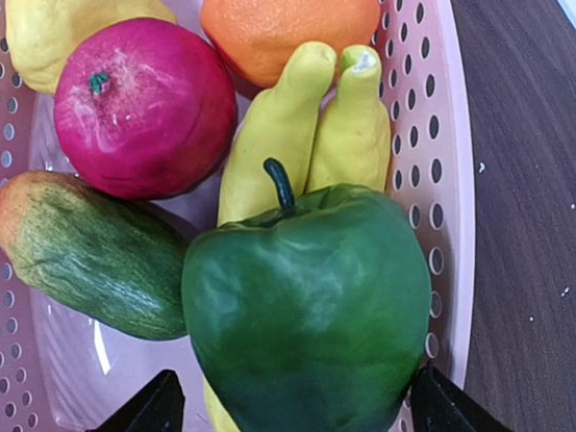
What's nearer the camera in this picture, the spot at <467, 388> or the spot at <108, 65>?
Answer:
The spot at <108, 65>
is the spot at <512, 67> more distant from the lens than the spot at <269, 337>
Yes or no?
Answer:
Yes
Camera-to-spot at <365, 193> range? (in cm)
Answer:
9.1 cm
Checking: how far is the spot at <85, 344> from my camera right now? (in cm)
Answer:
16.7 cm
Camera-to-spot at <291, 105> range? (in cm)
Answer:
10.3 cm
